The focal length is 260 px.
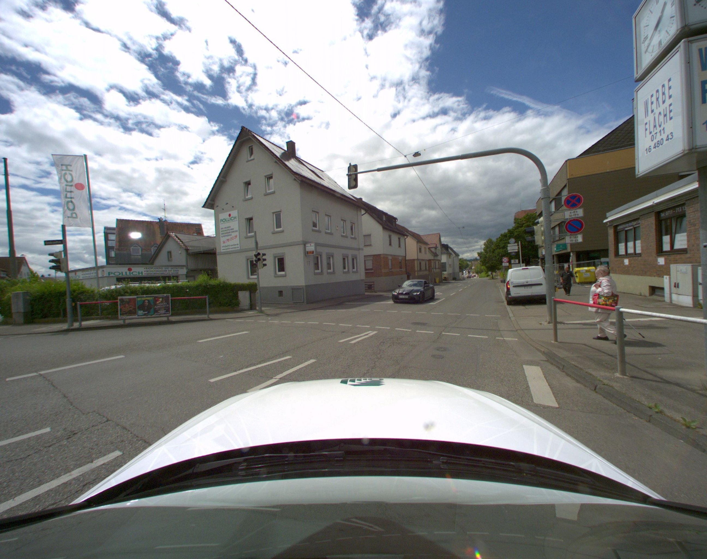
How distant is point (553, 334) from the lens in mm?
5786

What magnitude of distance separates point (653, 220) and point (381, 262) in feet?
72.9

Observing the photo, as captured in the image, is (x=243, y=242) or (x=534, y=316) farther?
(x=243, y=242)

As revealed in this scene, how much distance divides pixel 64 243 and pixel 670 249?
985 inches

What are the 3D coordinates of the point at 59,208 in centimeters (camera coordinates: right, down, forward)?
(-2044, -470, 1812)

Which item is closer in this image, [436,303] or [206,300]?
[206,300]

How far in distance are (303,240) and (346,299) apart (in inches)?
204

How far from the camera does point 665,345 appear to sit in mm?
4787

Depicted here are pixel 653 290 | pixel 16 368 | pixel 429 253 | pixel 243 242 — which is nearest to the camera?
pixel 16 368

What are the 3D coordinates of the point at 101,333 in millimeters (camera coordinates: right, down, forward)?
(-9501, 2029, 9763)

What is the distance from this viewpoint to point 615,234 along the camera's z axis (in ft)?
49.5

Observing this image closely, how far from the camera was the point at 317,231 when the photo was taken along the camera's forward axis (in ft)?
64.0

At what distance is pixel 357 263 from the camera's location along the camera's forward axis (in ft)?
82.0

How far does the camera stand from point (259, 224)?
19.6 m

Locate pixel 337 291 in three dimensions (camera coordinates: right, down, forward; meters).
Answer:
(-1.69, 1.08, 21.55)

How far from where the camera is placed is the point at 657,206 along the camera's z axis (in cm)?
1106

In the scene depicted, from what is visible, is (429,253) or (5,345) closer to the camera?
(5,345)

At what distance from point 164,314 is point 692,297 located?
19.8 meters

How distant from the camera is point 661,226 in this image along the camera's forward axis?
11125mm

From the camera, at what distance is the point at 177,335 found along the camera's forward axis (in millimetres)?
8407

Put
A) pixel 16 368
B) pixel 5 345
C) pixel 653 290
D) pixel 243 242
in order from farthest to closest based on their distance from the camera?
pixel 243 242 → pixel 653 290 → pixel 5 345 → pixel 16 368

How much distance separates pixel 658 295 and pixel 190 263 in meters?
31.4

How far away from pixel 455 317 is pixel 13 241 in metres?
29.4
